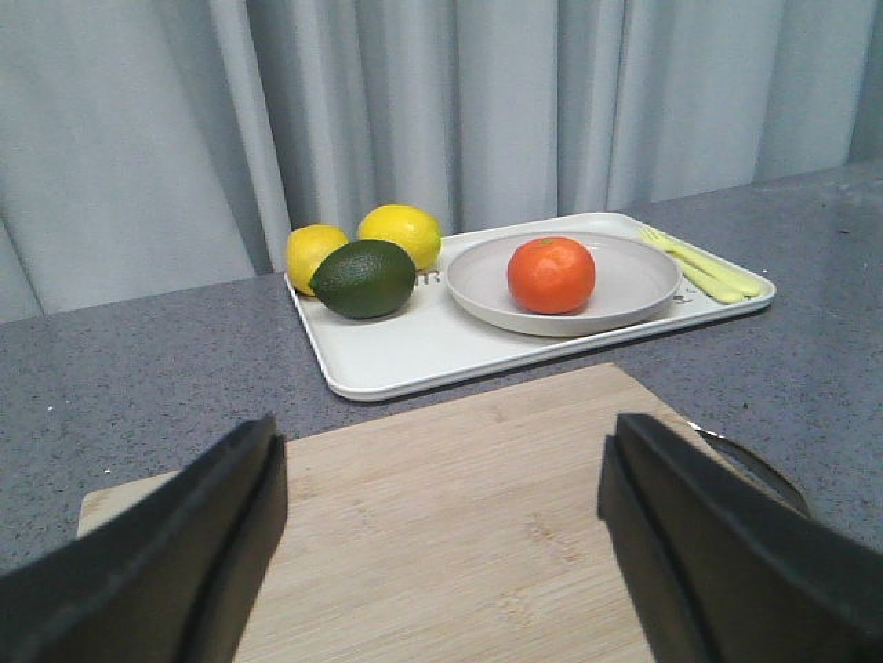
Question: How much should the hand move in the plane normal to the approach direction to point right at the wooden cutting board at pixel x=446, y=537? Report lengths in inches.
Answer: Right by 0.2 inches and down by 5.6 inches.

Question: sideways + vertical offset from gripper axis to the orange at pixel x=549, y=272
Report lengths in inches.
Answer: Right by 3.5 inches and down by 3.5 inches.

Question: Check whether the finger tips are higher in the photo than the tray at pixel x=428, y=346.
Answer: No.

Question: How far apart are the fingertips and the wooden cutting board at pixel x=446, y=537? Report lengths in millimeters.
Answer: Around 218 millimeters.

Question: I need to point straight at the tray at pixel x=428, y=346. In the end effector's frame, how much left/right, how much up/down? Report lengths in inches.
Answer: Left by 0.2 inches and down by 5.5 inches.

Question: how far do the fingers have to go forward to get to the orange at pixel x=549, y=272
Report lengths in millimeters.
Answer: Around 395 millimeters.

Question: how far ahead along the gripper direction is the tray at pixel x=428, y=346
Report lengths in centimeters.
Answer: Around 37.7 centimeters.

